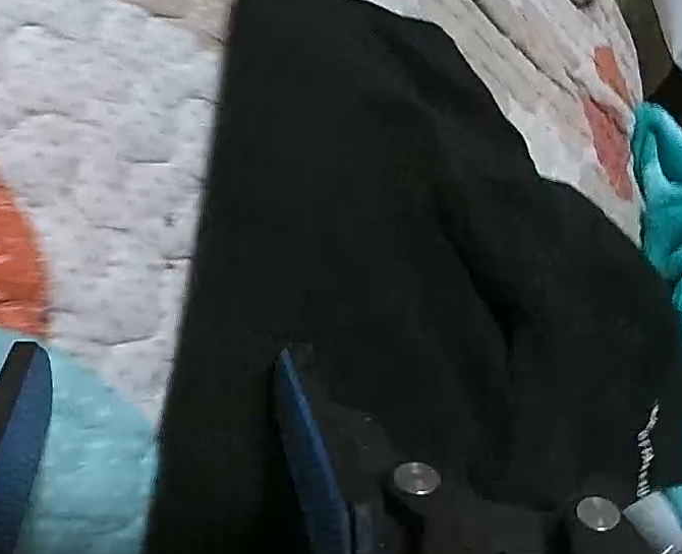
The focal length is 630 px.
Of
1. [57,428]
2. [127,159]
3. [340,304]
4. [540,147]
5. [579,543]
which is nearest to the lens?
[579,543]

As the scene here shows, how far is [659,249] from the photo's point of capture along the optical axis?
44.6 cm

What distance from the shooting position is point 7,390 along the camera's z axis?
0.307ft

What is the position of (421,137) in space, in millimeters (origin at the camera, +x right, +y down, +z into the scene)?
(27, -43, 196)

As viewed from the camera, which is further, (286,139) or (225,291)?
(286,139)

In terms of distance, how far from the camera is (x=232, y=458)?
132 millimetres

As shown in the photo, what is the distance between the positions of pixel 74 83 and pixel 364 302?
93mm

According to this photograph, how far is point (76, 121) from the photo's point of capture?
13.2 cm

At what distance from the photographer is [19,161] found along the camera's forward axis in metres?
0.120

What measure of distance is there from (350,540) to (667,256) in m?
0.441

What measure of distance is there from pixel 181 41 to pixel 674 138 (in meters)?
0.473

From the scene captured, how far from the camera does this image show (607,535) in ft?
0.267

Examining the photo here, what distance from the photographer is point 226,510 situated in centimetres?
12.8

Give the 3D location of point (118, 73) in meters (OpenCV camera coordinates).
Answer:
(-0.054, -0.050, 0.142)

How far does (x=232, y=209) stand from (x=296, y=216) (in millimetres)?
18

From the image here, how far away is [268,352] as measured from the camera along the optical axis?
0.146 m

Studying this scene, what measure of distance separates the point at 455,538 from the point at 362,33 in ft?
0.558

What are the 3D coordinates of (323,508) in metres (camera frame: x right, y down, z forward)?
(-0.001, 0.035, 0.091)

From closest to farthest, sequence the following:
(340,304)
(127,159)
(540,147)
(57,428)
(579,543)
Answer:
(579,543) < (57,428) < (127,159) < (340,304) < (540,147)

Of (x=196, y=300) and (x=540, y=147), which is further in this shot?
(x=540, y=147)

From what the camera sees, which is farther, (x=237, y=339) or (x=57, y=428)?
(x=237, y=339)

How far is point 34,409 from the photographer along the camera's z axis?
3.95 inches

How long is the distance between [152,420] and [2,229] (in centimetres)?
5.4
